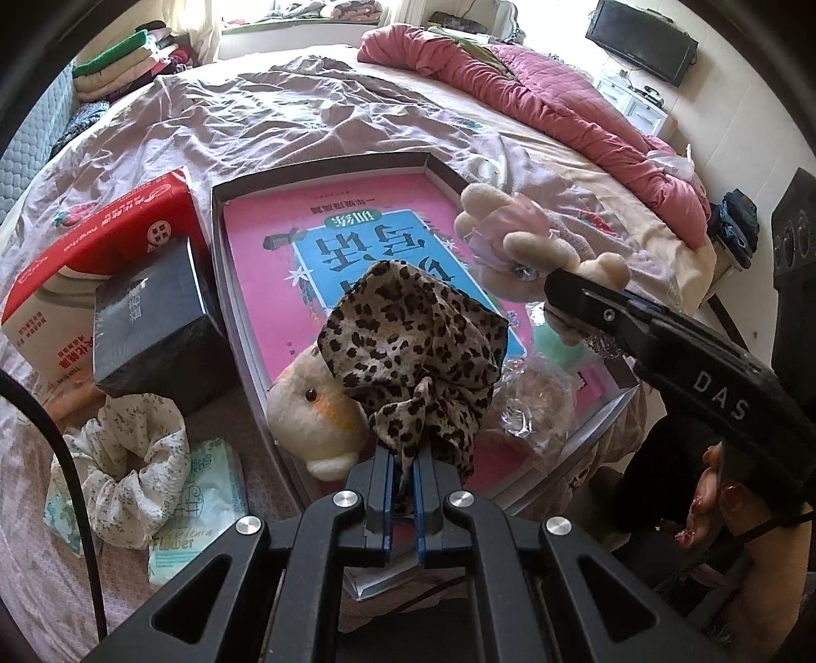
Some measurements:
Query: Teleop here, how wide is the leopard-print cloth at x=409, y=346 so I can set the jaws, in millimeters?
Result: 77 mm
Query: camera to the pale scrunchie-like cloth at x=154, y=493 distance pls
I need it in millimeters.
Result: 92 mm
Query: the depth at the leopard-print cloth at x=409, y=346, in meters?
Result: 0.116 m
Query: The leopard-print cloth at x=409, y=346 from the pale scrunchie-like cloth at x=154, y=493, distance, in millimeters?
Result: 128 mm
